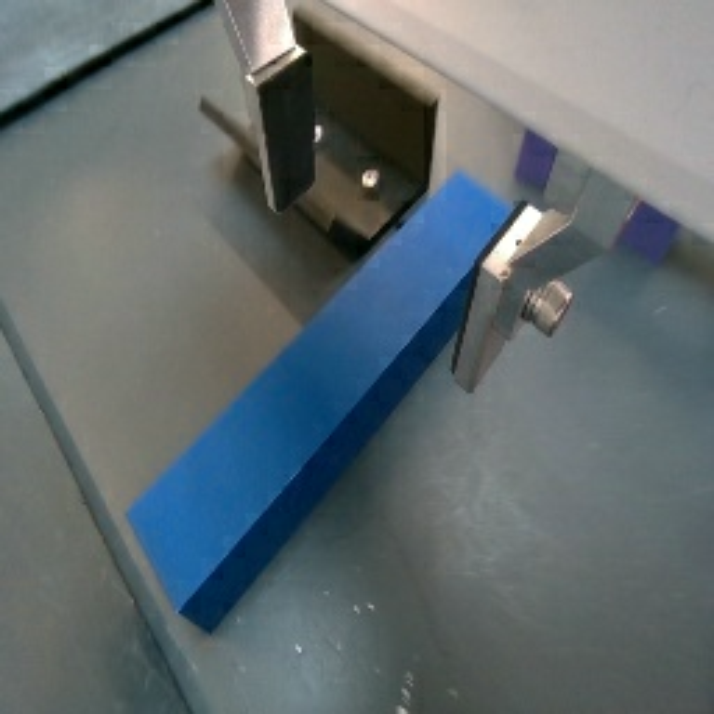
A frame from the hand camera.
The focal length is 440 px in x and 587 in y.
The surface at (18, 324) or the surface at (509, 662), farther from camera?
the surface at (18, 324)
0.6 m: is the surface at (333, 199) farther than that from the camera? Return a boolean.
false
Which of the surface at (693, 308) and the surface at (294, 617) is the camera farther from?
the surface at (693, 308)
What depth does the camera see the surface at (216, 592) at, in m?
0.162 m
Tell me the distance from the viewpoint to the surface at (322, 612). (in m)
0.179 m
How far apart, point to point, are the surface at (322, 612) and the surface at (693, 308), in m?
0.229 m
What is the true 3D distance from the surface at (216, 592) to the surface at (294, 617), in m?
0.035 m
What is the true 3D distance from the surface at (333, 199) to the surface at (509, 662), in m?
0.206 m
